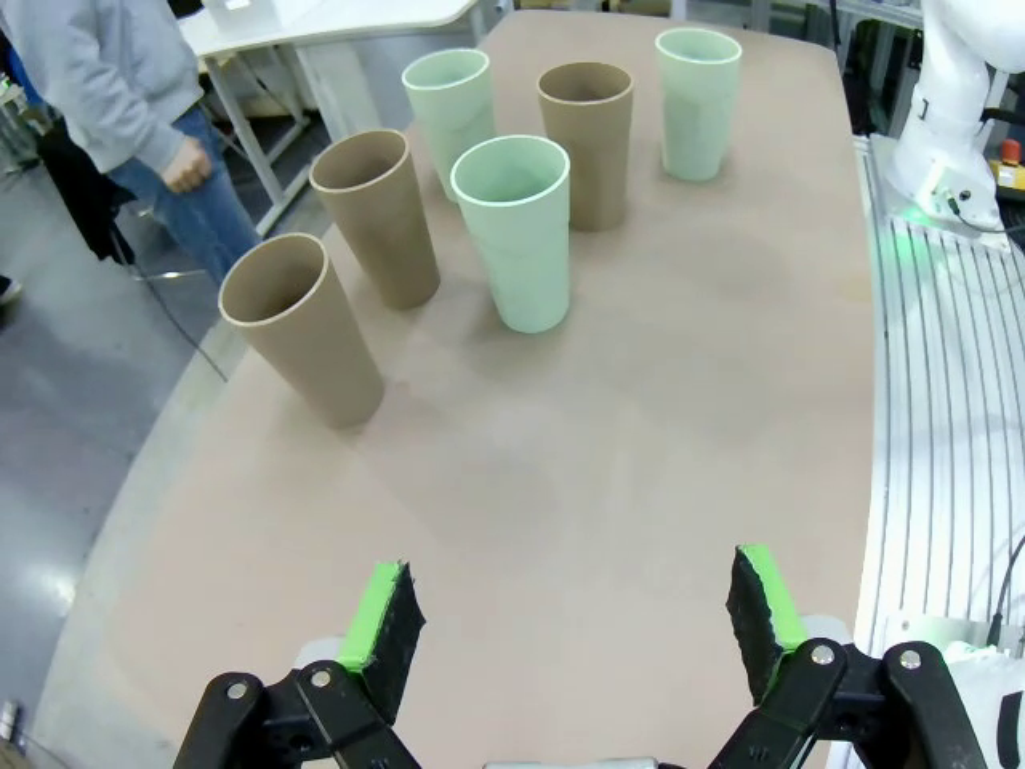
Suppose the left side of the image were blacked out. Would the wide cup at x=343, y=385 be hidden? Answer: yes
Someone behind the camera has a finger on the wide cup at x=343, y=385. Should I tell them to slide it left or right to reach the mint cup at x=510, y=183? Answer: right
